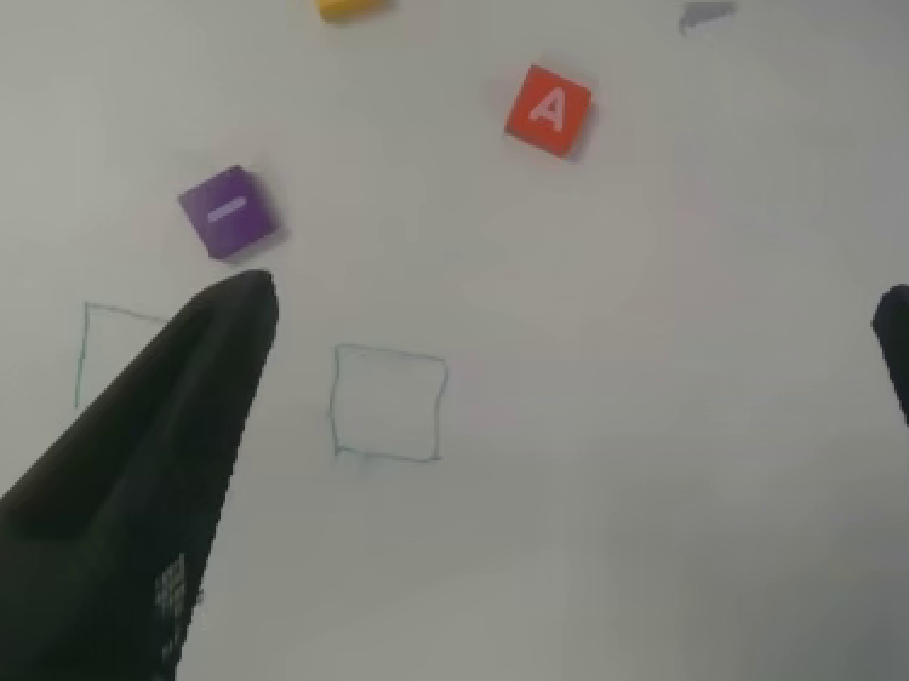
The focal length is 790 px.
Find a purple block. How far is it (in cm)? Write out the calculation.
Position in the image: (224, 207)
Edge pixels: (211, 181), (246, 245)
Apparent span = sqrt((246 - 211)^2 + (245 - 181)^2) = 73 px
Physical span: about 3.0 cm
Distance = focal length * physical span / apparent span = 790 * 3.0 / 73 = 32.5 cm
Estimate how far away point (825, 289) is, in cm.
37.8
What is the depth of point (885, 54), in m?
0.379
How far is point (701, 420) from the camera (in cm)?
37.3
